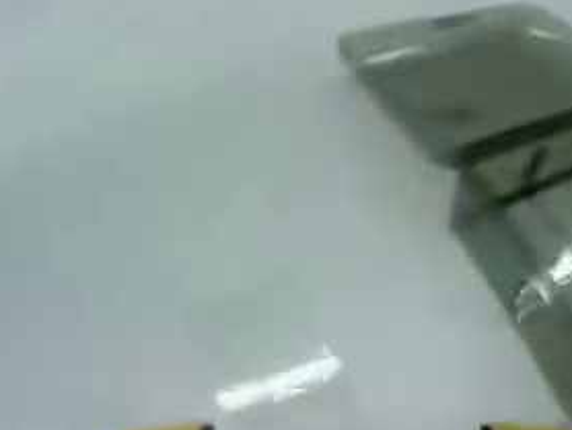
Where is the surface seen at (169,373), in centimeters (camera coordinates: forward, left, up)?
(17.8, 5.2, -6.8)

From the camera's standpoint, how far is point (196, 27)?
0.334 meters

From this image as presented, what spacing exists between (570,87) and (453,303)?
15.5 centimetres

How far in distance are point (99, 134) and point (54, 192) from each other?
5.0cm

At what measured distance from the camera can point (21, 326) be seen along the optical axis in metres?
0.201

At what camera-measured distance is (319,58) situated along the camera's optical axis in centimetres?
28.6

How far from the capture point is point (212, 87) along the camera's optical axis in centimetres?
28.2

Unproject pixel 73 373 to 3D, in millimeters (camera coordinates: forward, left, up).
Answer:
(183, 104, -73)

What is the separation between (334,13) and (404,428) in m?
0.295

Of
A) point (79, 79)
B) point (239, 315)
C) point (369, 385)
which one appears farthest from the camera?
point (79, 79)

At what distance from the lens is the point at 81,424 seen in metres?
0.168

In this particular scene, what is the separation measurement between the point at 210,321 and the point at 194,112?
141 mm

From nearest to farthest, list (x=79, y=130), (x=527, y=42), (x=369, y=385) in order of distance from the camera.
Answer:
(x=369, y=385) → (x=527, y=42) → (x=79, y=130)

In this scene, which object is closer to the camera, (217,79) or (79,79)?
(217,79)

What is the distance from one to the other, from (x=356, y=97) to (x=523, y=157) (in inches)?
4.32

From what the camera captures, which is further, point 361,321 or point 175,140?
point 175,140

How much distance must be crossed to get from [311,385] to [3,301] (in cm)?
18.2

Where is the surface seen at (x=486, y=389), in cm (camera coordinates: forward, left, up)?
(15.4, -8.0, -7.1)

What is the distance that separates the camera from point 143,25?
0.353m

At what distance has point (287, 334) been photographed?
0.181 metres

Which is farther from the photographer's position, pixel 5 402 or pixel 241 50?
pixel 241 50

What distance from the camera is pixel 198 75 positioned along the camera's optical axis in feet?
0.961

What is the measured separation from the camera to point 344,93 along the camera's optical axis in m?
0.262
